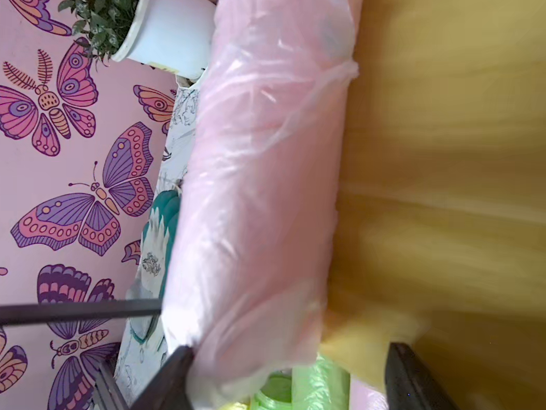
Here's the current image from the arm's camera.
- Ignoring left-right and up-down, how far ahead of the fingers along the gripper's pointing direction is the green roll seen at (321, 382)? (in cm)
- About 11.5 centimeters, forward only.
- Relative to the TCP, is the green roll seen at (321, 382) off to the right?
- Yep
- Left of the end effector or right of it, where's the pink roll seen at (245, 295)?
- That's left.
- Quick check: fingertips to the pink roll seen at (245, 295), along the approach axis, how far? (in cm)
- Around 0.7 centimeters to go.
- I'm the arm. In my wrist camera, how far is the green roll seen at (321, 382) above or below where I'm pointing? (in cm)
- 17.8 centimeters down in the wrist view.
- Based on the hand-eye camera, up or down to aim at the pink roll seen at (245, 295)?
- Go up.
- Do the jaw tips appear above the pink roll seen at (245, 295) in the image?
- Nope.
